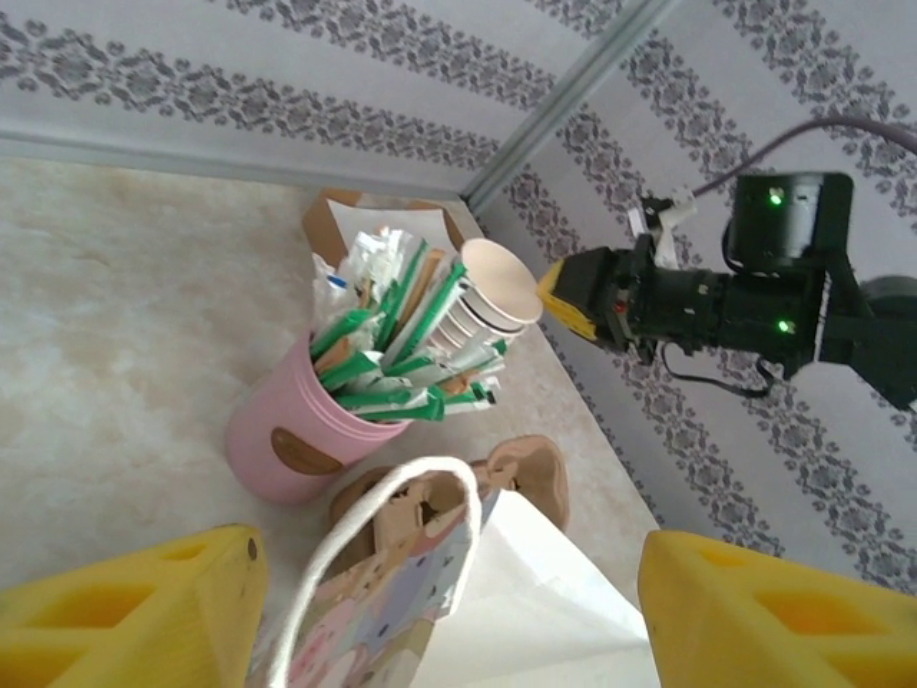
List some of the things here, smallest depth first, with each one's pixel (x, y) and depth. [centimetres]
- paper gift bag: [371, 625], 23.6 cm
- paper gift bag: [533, 611], 29.2 cm
- green white sugar stick: [360, 363], 31.7 cm
- green white sugar stick: [351, 320], 32.1 cm
- green white sugar stick: [429, 403], 33.5 cm
- green white sugar stick: [380, 399], 34.5 cm
- green white sugar stick: [394, 300], 34.7 cm
- green white sugar stick: [482, 396], 36.1 cm
- pink bucket: [290, 439], 40.6 cm
- green white sugar stick: [449, 284], 41.9 cm
- paper cup: [462, 313], 45.7 cm
- paper cup: [503, 294], 47.3 cm
- paper cup: [437, 338], 47.9 cm
- brown cardboard cup holder: [532, 466], 53.3 cm
- brown cardboard box: [323, 234], 65.3 cm

